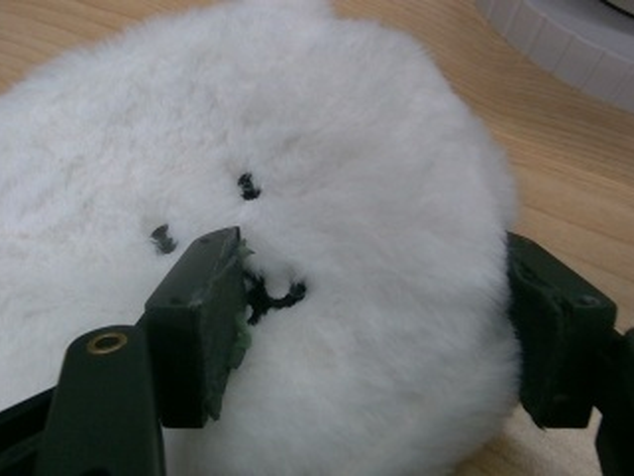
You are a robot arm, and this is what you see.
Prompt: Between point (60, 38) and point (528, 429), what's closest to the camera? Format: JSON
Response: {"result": "point (528, 429)"}

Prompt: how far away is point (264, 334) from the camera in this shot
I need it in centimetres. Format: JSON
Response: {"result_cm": 8.0}

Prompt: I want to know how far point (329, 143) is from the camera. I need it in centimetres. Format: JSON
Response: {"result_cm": 9.7}

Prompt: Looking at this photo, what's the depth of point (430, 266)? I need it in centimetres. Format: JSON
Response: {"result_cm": 7.9}

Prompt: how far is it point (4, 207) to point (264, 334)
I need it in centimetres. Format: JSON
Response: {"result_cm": 7.6}

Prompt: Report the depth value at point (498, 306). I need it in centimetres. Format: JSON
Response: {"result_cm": 7.6}

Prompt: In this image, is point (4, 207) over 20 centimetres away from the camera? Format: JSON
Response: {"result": false}

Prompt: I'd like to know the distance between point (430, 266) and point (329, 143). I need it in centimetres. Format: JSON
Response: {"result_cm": 3.7}

